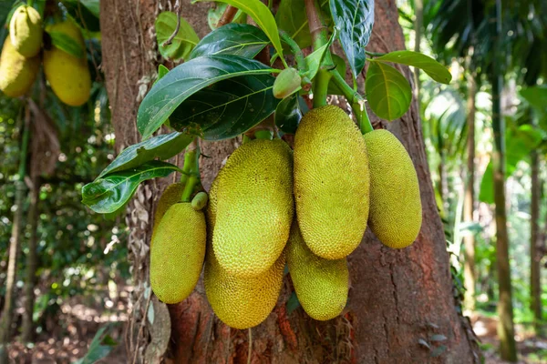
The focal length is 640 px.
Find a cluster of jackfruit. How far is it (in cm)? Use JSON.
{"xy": [287, 220], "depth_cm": 142.2}
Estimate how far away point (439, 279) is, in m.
2.050
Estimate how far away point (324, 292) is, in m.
1.428
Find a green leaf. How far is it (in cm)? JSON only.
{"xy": [190, 85], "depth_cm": 132.7}
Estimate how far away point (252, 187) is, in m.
1.428
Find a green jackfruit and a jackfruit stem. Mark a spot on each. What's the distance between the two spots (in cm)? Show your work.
Green jackfruit: at (331, 182), depth ≈ 137.6 cm
Jackfruit stem: at (354, 102), depth ≈ 157.2 cm
Difference across the image ≈ 21.1 cm
Depth difference = 157.2 − 137.6 = 19.6 cm
Straight-line distance = √(difference across the image² + depth difference²) = √(21.1² + 19.6²) = 28.8 cm
